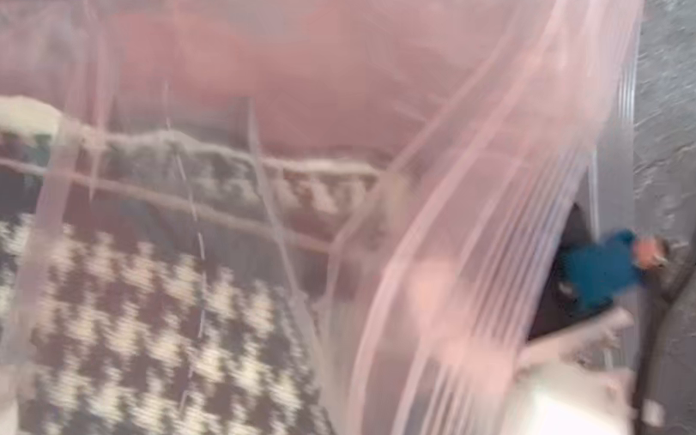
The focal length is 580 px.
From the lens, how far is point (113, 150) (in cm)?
25.9

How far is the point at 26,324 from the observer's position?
0.795 ft

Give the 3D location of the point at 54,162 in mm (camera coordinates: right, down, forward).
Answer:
(-120, -20, 260)

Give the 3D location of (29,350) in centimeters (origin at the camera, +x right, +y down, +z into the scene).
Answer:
(-12.3, 5.0, 23.9)

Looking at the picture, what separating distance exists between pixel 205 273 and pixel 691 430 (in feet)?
0.687

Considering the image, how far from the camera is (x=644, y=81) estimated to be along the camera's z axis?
257mm

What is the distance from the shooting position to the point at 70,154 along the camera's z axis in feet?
0.856

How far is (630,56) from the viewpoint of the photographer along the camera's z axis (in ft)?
0.855

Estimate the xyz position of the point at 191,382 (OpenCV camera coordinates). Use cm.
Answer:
(-5.8, 6.0, 22.6)

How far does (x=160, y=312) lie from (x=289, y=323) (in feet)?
0.171

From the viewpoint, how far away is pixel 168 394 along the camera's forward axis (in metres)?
0.226

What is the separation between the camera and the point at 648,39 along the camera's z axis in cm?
26.1

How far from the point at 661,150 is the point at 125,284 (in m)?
0.235

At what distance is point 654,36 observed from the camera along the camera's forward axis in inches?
10.28

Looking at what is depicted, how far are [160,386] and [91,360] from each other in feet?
0.098

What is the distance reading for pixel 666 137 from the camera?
250 millimetres
